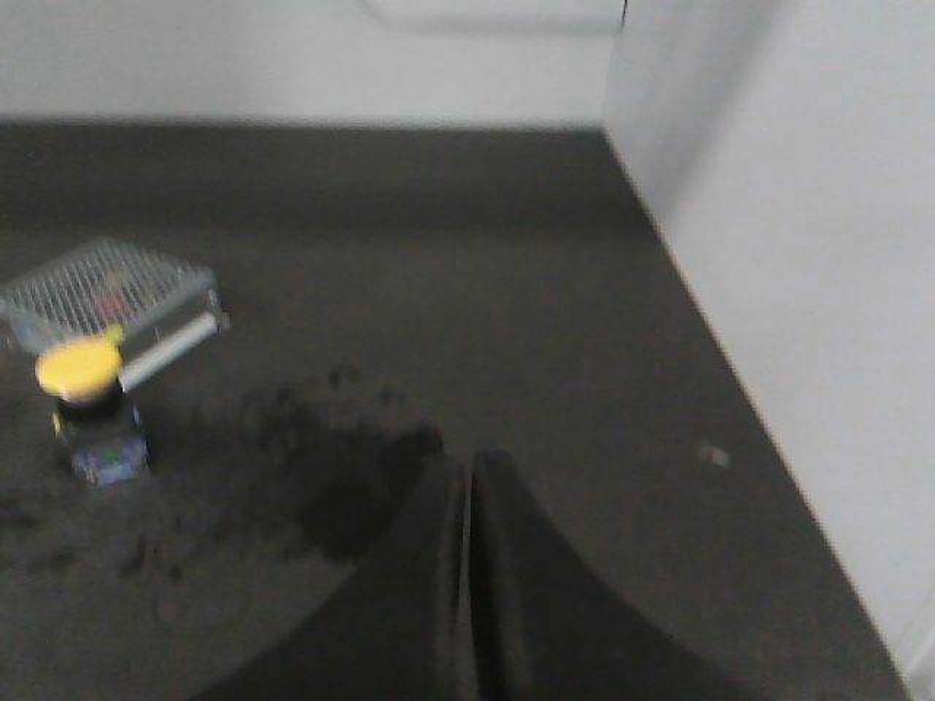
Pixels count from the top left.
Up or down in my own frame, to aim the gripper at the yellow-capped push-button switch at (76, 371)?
The gripper should go down.
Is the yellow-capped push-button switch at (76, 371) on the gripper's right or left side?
Easy: left.
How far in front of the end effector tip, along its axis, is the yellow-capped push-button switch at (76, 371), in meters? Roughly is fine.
0.23 meters.
